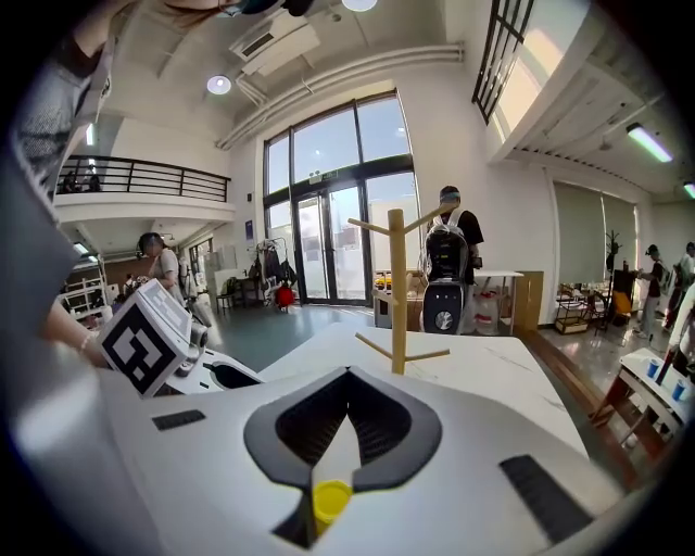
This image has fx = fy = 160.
Of the spot at (261, 365) and the mug tree at (399, 294), the shallower in depth is the mug tree at (399, 294).
Of the spot at (292, 307) and the spot at (355, 340), the shallower in depth is the spot at (355, 340).
Of the spot at (420, 194) and the spot at (308, 299), the shallower in depth is the spot at (420, 194).
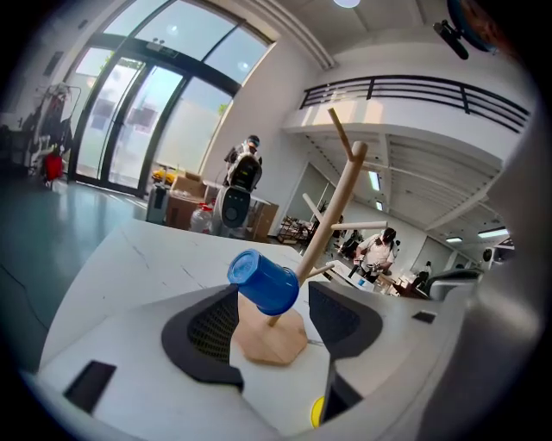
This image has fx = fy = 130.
Of the blue cup at (264, 280) and the spot at (272, 182), the shallower in depth is the blue cup at (264, 280).
Of the spot at (259, 237) and the spot at (168, 186), the shallower in depth is the spot at (168, 186).
Of the spot at (276, 177) and the spot at (379, 201), the shallower in depth is the spot at (276, 177).
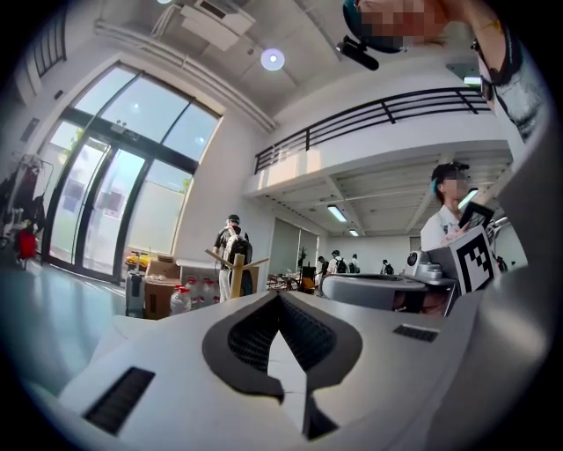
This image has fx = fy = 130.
Of the spot at (342, 218) and the tree at (235, 272), the shallower in depth is the tree at (235, 272).
Of the spot at (164, 158) and the spot at (245, 197), the shallower in depth is the spot at (164, 158).
Of the spot at (179, 196) and the spot at (296, 212), the shallower in depth is the spot at (179, 196).
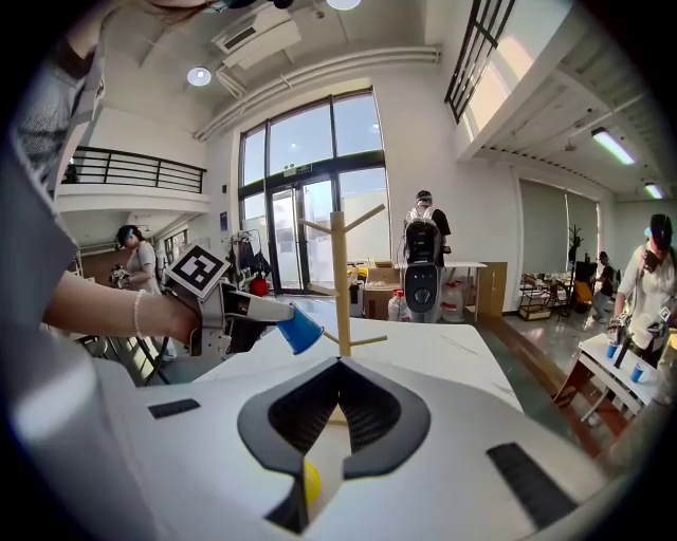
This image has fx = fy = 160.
Of the spot at (406, 148) and the spot at (325, 228), the shallower in depth is the spot at (325, 228).
Of the spot at (263, 217) and the tree at (340, 278), the shallower in depth is the tree at (340, 278).
Of the blue cup at (298, 330) and the spot at (263, 280), the shallower in depth is the blue cup at (298, 330).
